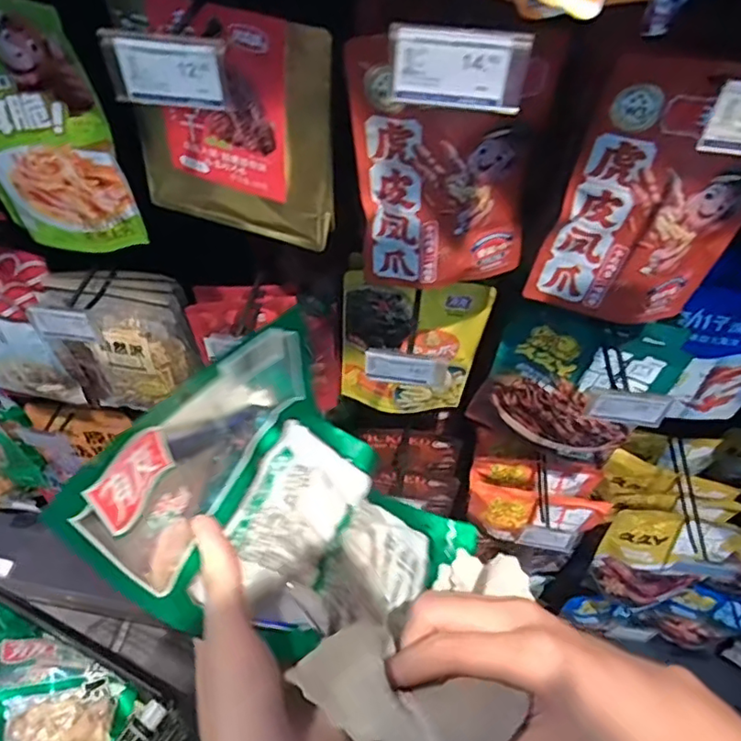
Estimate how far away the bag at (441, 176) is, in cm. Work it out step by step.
Endpoints: (385, 34), (387, 283)
True size ≈ 22.0 cm
Size in the image = √((387 - 385)² + (283 - 34)²) = 249 px
Focal length ≈ 590 px
Distance = focal length · true size / size in the image = 590 · 22.0 / 249 = 52.1 cm
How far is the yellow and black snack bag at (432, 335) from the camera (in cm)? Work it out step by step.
Endpoints: (342, 310), (492, 310)
True size ≈ 19.8 cm
Size in the image = 492 - 342 = 150 px
Distance = focal length · true size / size in the image = 590 · 19.8 / 150 = 77.9 cm
